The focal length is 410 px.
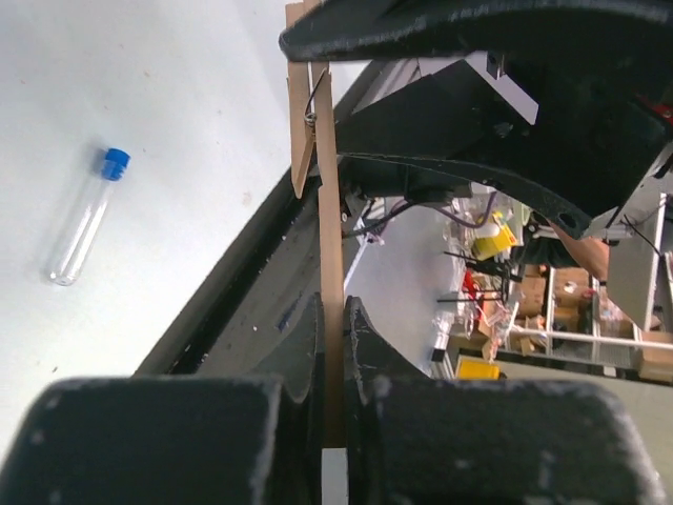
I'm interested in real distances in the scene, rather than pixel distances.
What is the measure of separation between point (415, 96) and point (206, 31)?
0.209m

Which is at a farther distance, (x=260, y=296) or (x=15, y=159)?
(x=260, y=296)

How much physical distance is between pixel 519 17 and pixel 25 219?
239 mm

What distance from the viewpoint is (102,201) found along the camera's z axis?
245 millimetres

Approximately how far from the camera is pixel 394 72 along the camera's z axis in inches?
24.75

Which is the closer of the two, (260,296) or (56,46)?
(56,46)

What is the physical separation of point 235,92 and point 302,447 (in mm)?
338

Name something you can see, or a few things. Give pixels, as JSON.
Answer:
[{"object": "flat wooden stick", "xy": [330, 211]}]

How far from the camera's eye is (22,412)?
0.213 metres

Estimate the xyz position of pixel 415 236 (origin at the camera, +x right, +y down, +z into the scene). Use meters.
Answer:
(0.134, -0.035, 0.726)

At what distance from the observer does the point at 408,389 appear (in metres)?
0.034

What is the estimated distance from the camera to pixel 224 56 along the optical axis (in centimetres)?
32.6

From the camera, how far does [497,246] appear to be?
933mm

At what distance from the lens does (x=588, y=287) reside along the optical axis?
403.4 centimetres

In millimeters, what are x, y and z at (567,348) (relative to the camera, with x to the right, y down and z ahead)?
(2186, 894, 3921)

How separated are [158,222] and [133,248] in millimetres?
26

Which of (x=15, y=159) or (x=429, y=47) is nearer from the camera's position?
(x=429, y=47)

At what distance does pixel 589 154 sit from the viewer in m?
0.154
